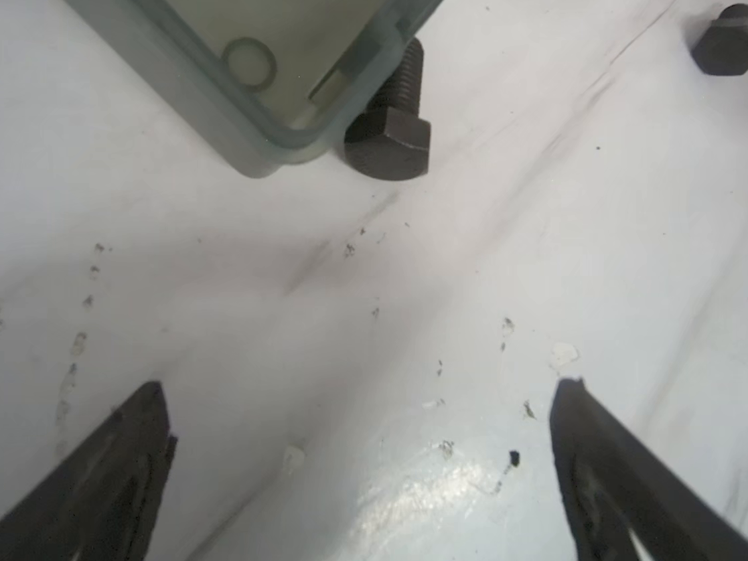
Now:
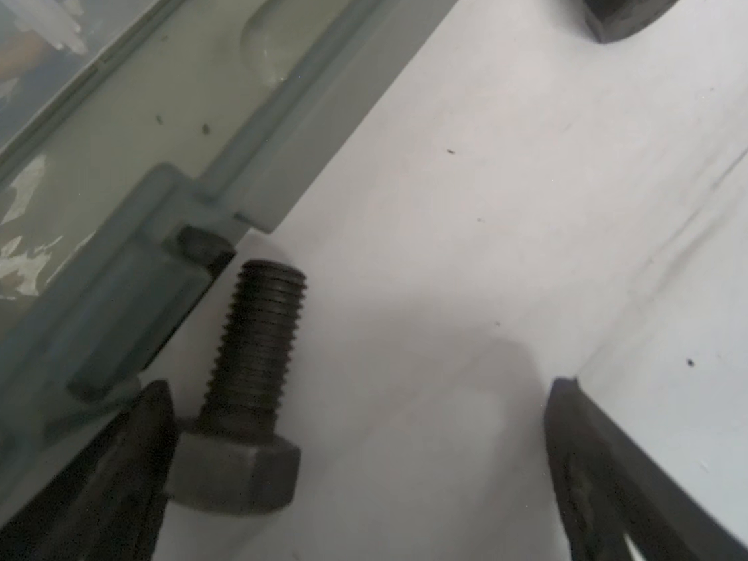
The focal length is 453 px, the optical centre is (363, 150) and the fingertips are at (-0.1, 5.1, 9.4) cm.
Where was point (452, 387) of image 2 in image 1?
[489, 142]
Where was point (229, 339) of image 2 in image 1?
[394, 72]
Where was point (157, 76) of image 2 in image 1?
out of view
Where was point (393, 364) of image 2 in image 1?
[458, 124]
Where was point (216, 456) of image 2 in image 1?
[407, 118]
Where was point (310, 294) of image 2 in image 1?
[425, 62]
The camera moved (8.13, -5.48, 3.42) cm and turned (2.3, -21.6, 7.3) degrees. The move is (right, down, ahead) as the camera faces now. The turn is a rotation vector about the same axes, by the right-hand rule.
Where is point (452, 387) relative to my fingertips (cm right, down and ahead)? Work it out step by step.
Match in image 1: (489, 142)
Lens distortion: small
Without the rotation = (489, 142) rotated by (-2.3, 21.6, -7.3) degrees = (704, 129)
Parallax in y = 129 − 387 = -258 px
Pixels from centre = 129 − 150 = -21 px
Depth = (focal length × move down − pixels from centre × move ahead) / parallax = (453 × (-5.48) − (-21) × 3.42) / (-258) = (-2482.44 − (-71.82)) / (-258) = -2410.62 / (-258) = 9.3 cm
Right of the camera ≈ 1.9 cm
Down from the camera ≈ 4.6 cm
From the fingertips = (right, down, depth) − fingertips = (1.9, 4.6, 9.3) − (-0.1, 5.1, 9.4) = (2.0, -0.5, -0.1) cm
If I closed now, would that point be between the fingertips? yes
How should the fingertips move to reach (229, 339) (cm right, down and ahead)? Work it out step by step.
Match in image 1: (394, 72)
Lens distortion: small
Without the rotation = (394, 72) rotated by (-2.3, 21.6, -7.3) degrees = (567, 69)
Parallax in x = 567 − 229 = 338 px
Pixels from centre = 567 − 363 = 204 px
Depth = (focal length × move right − pixels from centre × move ahead) / parallax = (453 × 8.13 − 204 × 3.42) / 338 = (3682.89 − 697.68) / 338 = 2985.21 / 338 = 8.8 cm
Right of the camera ≈ -2.6 cm
Down from the camera ≈ 3.4 cm
From the fingertips = (right, down, depth) − fingertips = (-2.6, 3.4, 8.8) − (-0.1, 5.1, 9.4) = (-2.5, -1.7, -0.6) cm
If I closed now, would that point be between the fingertips? maybe
